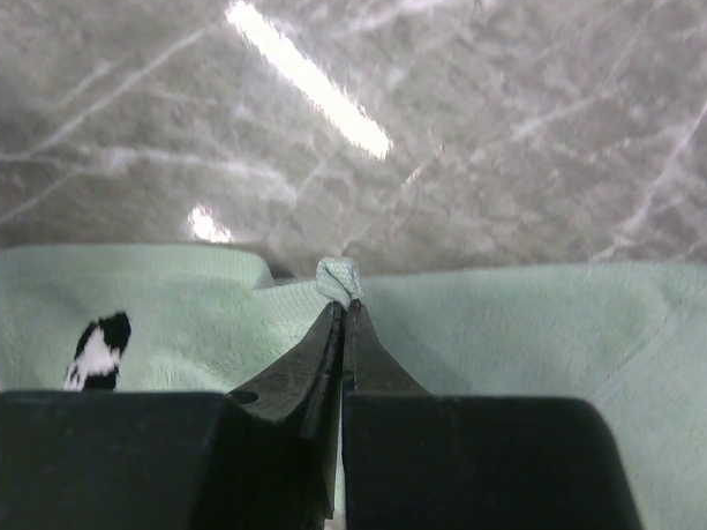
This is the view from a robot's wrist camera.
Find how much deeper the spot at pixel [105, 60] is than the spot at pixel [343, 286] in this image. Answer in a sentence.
The camera's distance to the spot at pixel [105, 60] is greater than its distance to the spot at pixel [343, 286] by 7.3 centimeters.
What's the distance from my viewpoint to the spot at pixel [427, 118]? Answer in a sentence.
The spot at pixel [427, 118] sits 21.2 centimeters from the camera.
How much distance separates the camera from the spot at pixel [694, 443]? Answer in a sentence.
In this image, the depth of the spot at pixel [694, 443] is roughly 22.1 centimeters.
